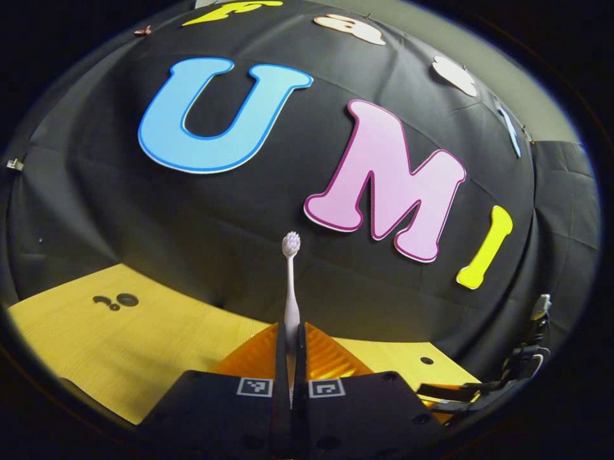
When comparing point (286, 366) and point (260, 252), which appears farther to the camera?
point (260, 252)

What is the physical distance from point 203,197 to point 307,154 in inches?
8.52

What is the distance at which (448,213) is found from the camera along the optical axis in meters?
0.41

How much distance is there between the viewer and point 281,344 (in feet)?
0.33

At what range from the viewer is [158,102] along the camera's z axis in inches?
10.51

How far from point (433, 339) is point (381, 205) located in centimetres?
63.7

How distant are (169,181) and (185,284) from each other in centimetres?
27.7

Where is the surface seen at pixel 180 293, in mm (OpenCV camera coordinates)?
(-326, 187, 431)

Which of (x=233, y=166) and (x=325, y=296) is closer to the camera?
(x=233, y=166)

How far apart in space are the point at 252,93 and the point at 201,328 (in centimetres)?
55.8

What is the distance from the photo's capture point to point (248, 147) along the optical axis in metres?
0.33

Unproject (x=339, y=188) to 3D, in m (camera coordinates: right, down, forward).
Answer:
(0.061, -0.089, 0.372)

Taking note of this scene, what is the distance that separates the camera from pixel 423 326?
0.51 metres

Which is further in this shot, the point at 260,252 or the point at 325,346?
the point at 260,252

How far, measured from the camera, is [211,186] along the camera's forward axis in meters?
0.35

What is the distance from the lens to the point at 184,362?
0.23m

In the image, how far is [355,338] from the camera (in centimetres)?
49.8
